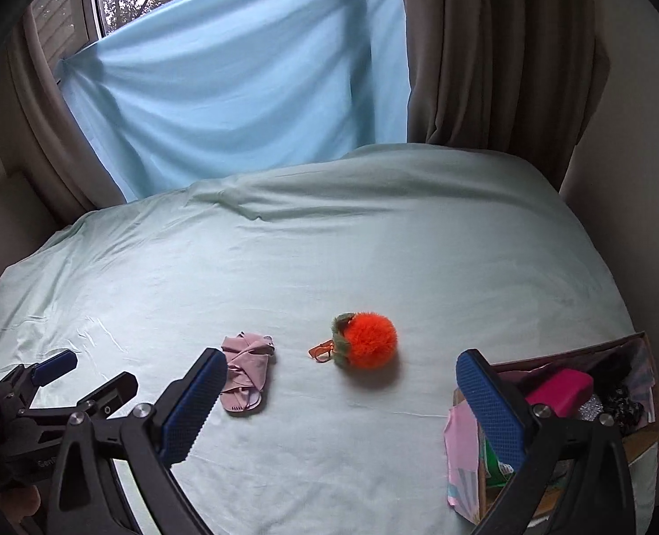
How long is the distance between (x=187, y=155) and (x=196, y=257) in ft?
1.773

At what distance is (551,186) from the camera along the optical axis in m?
0.465

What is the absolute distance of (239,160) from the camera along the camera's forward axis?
0.852 meters

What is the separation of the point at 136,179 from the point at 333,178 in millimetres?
884

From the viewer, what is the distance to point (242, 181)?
0.574 meters

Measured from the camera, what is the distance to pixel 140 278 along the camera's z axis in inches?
19.68

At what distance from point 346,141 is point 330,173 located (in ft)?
1.192

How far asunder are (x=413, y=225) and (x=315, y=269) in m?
0.191

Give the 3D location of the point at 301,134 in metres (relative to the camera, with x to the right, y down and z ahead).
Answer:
(-0.092, -0.426, 0.801)

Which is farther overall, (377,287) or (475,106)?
(475,106)

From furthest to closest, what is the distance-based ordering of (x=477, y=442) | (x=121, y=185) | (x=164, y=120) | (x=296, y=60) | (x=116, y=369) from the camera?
(x=121, y=185) > (x=164, y=120) > (x=296, y=60) > (x=116, y=369) > (x=477, y=442)

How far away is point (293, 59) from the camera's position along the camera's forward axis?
606 mm

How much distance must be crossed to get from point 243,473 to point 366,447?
0.163 m

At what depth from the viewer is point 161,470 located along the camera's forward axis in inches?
1.71

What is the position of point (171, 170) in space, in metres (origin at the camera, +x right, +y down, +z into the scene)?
(-0.592, -0.366, 0.855)

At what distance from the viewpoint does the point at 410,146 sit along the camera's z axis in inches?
22.69

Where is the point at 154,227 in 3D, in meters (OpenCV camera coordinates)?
(-0.455, -0.107, 0.599)

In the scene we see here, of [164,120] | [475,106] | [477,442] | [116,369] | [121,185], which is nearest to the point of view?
[477,442]

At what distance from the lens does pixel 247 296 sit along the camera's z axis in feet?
1.417

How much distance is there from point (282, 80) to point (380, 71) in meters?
0.286

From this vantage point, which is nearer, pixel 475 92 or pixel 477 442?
pixel 477 442

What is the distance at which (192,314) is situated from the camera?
16.75 inches

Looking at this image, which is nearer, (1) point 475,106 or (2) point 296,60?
(1) point 475,106
